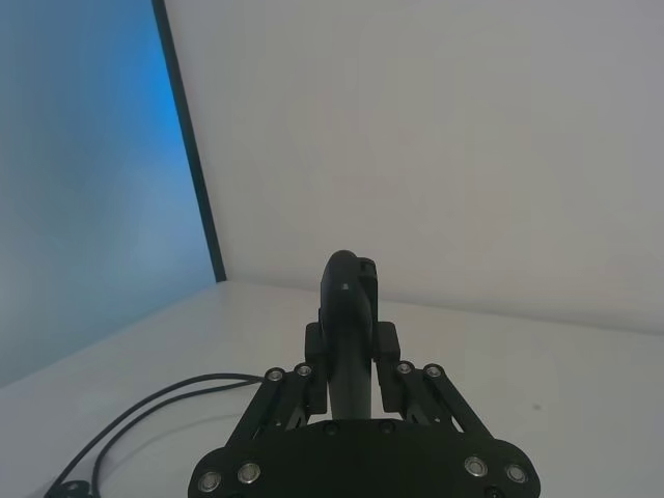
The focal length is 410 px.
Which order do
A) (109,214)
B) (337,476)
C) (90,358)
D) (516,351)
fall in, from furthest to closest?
1. (109,214)
2. (90,358)
3. (516,351)
4. (337,476)

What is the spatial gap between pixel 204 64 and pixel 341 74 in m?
0.277

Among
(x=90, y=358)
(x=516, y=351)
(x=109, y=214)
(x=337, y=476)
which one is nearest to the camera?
(x=337, y=476)

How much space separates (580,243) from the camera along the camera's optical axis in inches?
21.13

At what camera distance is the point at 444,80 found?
0.545 m

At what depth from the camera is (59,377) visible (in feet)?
1.851

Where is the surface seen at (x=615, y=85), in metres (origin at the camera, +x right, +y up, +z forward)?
(0.321, 0.187, 0.460)

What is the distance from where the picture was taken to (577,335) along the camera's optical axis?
52.5 cm

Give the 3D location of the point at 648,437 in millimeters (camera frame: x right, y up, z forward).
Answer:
(283, -170, 364)

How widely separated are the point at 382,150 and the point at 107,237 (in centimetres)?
51.1

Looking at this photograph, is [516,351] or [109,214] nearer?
[516,351]

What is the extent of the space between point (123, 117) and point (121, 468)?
1.888ft

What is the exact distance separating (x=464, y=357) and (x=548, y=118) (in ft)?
1.035

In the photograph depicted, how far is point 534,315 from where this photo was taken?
0.602 meters

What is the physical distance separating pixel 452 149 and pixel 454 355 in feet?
0.923

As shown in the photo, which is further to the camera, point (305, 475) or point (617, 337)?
point (617, 337)

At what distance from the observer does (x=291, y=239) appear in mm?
781

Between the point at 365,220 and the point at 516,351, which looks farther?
the point at 365,220

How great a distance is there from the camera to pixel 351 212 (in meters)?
0.693

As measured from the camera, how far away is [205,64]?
725 mm

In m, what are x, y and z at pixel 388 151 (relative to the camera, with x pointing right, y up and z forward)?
(0.083, 0.148, 0.621)

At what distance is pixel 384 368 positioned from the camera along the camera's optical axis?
0.508 ft

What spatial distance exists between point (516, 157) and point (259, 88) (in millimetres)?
425
